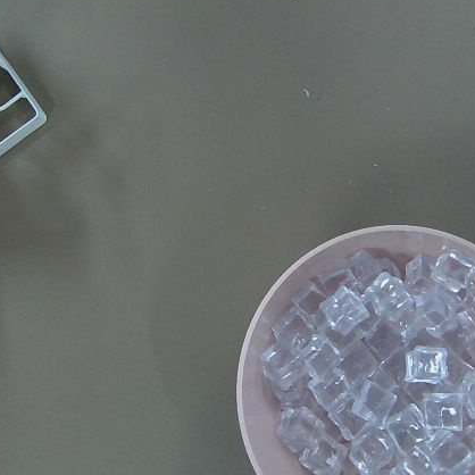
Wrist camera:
Compute the depth of the ice seen at (426, 361) in camera coordinates.
A. 0.19 m
B. 0.11 m
C. 0.35 m
D. 0.06 m
C.
Test: the ice seen at (426, 361) width greater than 0.04 m?
A. No
B. Yes
A.
